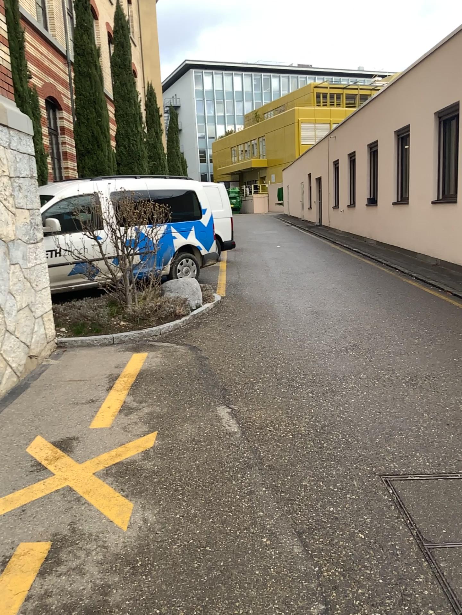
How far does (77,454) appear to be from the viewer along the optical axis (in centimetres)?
311

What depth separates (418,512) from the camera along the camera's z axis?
2.48 metres

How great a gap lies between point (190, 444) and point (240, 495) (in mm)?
648

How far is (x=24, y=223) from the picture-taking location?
460 centimetres

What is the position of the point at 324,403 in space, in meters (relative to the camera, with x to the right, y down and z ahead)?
(0.70, 0.76, 3.78)

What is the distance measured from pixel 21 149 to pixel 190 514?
3576mm

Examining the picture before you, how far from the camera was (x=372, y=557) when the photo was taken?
219 centimetres

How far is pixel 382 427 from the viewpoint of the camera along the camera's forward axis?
134 inches

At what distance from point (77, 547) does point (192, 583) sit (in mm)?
572

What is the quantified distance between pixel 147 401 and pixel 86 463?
110cm

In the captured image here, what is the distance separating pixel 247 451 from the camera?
10.2 feet

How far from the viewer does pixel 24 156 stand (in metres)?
4.60

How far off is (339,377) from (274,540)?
85.6 inches

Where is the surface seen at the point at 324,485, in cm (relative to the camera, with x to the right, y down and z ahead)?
(51, 99, 273)

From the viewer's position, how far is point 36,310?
4777 millimetres

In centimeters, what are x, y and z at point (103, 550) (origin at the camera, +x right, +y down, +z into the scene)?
(-56, 110, 226)

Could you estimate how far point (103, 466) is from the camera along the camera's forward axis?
2.87 m

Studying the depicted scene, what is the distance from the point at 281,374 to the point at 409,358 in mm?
1324
